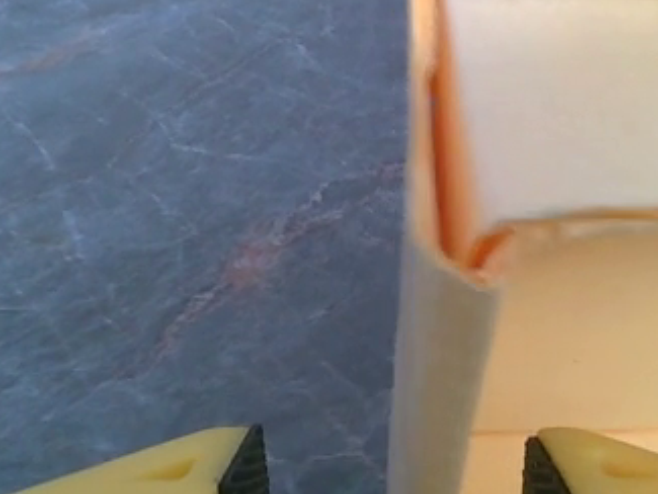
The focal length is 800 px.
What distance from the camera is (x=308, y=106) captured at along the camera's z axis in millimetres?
220

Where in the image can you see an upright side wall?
(436, 454)

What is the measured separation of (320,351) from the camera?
0.551ft

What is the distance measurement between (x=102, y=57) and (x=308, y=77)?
61 mm

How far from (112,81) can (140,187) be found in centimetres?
4.5

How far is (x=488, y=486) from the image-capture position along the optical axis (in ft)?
0.478

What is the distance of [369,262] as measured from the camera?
18.3 cm

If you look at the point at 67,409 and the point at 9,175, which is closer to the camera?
the point at 67,409

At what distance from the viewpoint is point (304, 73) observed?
0.230 meters

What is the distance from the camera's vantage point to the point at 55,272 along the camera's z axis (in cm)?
18.2

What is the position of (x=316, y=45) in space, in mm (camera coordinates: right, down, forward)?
(-4, -61, 239)

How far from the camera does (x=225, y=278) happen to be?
0.181 m

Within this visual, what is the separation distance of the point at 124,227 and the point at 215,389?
5.0cm

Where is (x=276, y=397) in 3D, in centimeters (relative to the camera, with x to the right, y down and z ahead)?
(-1.0, 2.9, 16.1)

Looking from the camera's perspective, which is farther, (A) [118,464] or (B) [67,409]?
(B) [67,409]

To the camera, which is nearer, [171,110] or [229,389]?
[229,389]

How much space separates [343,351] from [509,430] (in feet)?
0.123

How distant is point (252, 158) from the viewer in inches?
8.10
